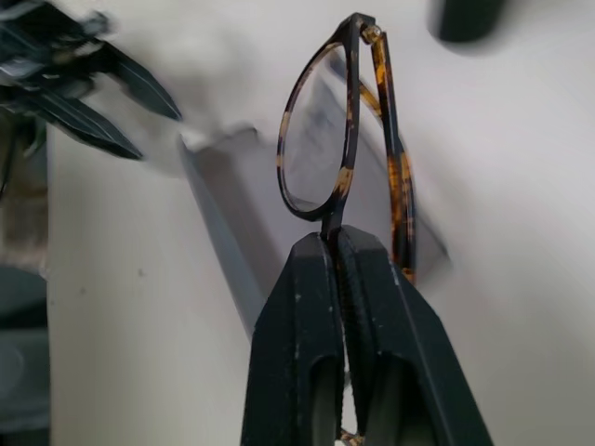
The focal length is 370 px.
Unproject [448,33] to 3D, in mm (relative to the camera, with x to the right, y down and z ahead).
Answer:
(127, -154, 299)

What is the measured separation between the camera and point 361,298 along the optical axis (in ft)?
0.22

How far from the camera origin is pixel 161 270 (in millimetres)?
229

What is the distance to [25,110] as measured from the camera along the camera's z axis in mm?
225

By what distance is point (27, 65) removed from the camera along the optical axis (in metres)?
0.21

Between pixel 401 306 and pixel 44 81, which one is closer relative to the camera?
pixel 401 306

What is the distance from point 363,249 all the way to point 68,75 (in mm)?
245

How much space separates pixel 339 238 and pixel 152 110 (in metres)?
0.23

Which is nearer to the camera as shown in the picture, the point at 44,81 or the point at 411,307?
the point at 411,307

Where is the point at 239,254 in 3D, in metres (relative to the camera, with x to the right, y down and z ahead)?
(-0.033, 0.020, 0.226)

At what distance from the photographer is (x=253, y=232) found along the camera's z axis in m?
0.23

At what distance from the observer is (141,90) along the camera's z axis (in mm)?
259

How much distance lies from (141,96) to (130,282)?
0.13 metres

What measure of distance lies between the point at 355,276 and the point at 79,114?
0.22m

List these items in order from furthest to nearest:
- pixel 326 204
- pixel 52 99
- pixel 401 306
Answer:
pixel 52 99 → pixel 326 204 → pixel 401 306

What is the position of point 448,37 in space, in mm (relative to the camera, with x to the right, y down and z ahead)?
(128, -152, 300)

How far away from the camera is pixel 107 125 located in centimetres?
22.7

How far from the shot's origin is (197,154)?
0.887 ft

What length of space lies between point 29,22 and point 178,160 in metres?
0.12

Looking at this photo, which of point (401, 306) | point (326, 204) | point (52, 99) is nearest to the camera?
point (401, 306)

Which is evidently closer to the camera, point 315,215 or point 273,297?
point 273,297

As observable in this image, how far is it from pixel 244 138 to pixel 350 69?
18.6 centimetres

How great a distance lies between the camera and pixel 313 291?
6.8 centimetres
